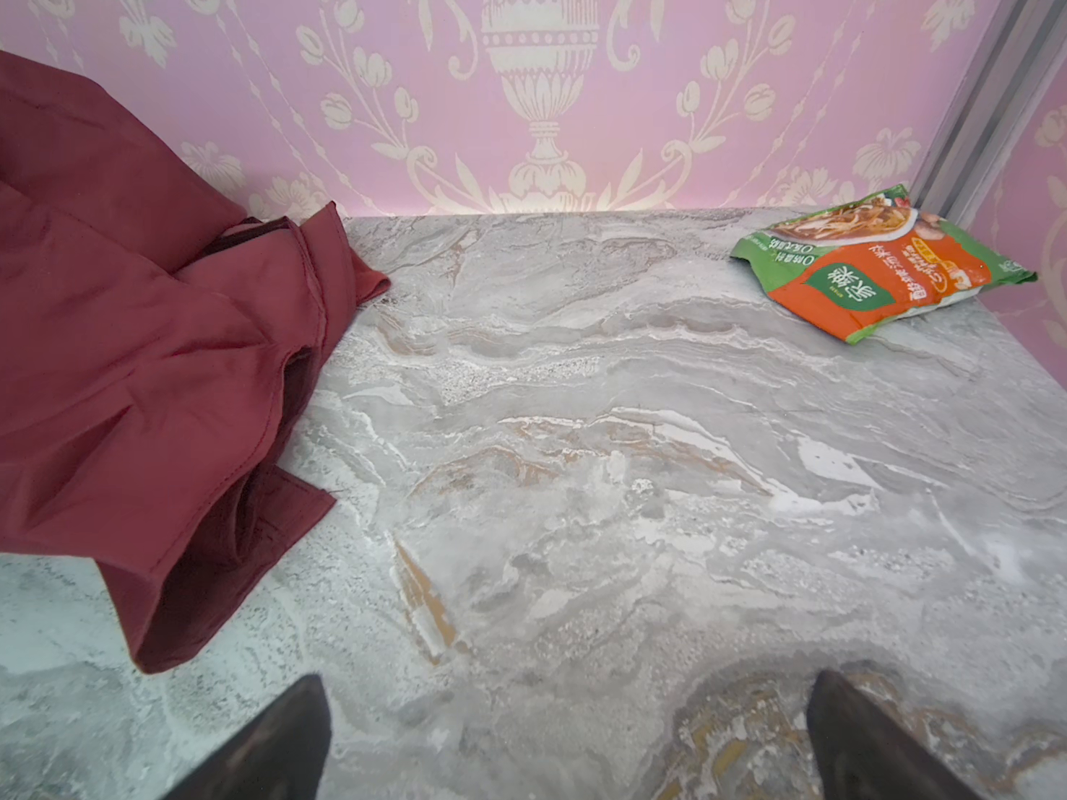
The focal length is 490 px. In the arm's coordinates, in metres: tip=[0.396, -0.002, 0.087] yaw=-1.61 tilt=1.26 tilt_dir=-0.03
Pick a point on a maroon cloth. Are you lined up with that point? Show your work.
Maroon cloth: at (95, 368)
Where the gripper would land, going straight down: (564, 788)
Offset right in the image ~ -0.191 m
Offset up in the image ~ 0.128 m
Image right, in the arm's axes = (cos(yaw), sin(yaw)) = (cos(-1.61), sin(-1.61)) = (-0.039, -0.999)
Image up, in the arm's axes = (-sin(yaw), cos(yaw)) = (0.999, -0.039)
Move = offset right * image right + offset up * image up = -0.191 * (-0.039, -0.999) + 0.128 * (0.999, -0.039) = (0.135, 0.186) m
Goal = tip + move = (0.396, -0.002) + (0.135, 0.186) = (0.531, 0.184) m
Distance to move = sqrt(0.135**2 + 0.186**2) = 0.230 m
Lined up (within 0.02 m)? 0.230 >= 0.02, so no
